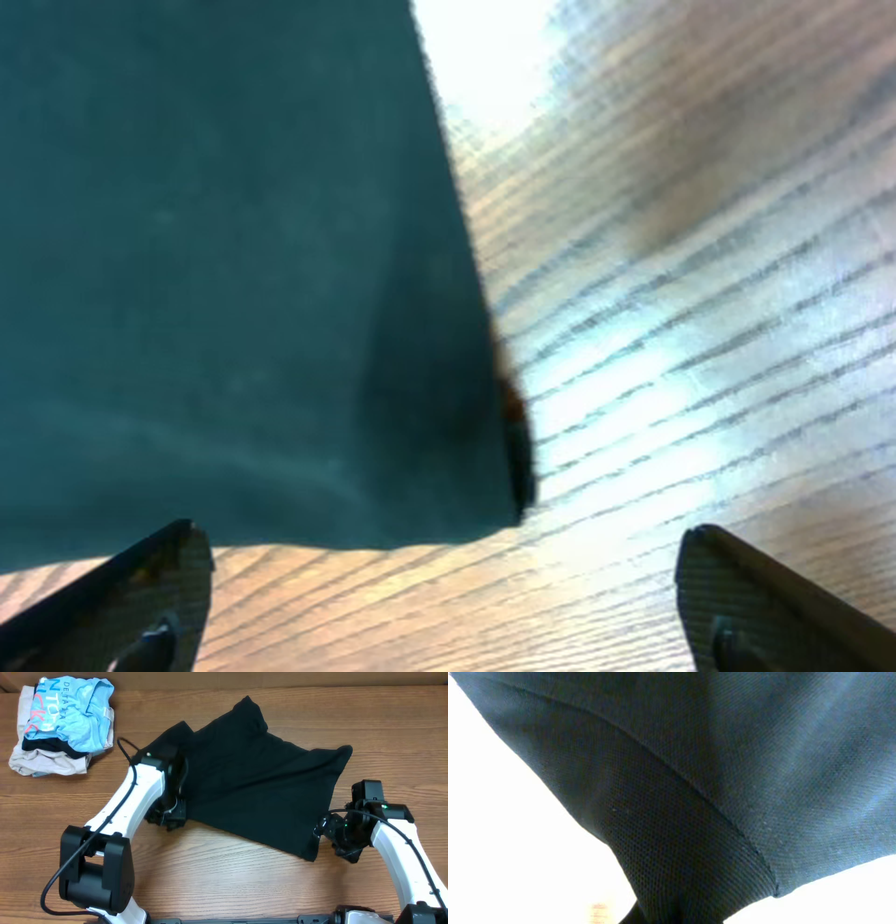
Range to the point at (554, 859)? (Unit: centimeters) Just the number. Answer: 20.1
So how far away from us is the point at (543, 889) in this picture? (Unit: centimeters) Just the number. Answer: 22.8
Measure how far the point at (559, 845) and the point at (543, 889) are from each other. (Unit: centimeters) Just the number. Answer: 7.3
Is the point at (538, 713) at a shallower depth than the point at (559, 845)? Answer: yes
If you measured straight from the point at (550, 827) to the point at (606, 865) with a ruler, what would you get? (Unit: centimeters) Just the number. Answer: 5.9
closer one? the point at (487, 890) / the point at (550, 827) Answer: point at (550, 827)
